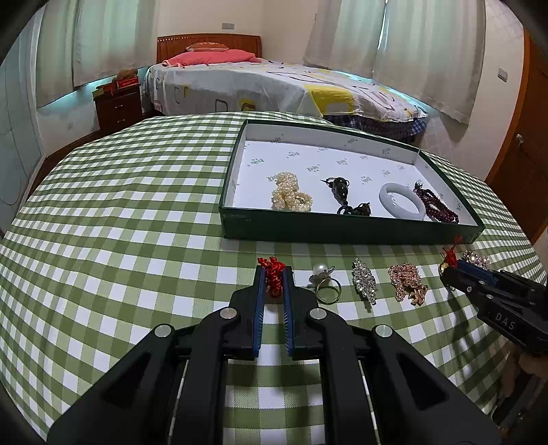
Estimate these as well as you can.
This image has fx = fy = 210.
Quick one: depth of the point at (403, 231) (millimeters)? A rough figure will do. Digits only.
171

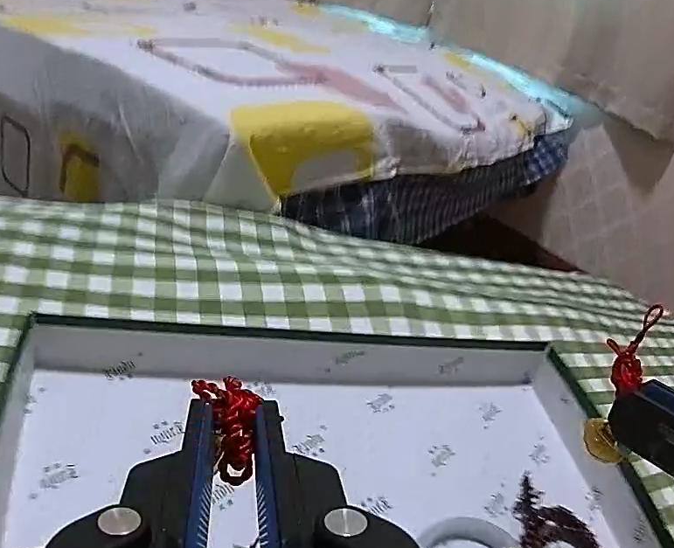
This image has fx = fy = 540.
Quick one: depth of the gold coin near (600, 440) (millimeters)? A rough figure will do. Digits only.
181

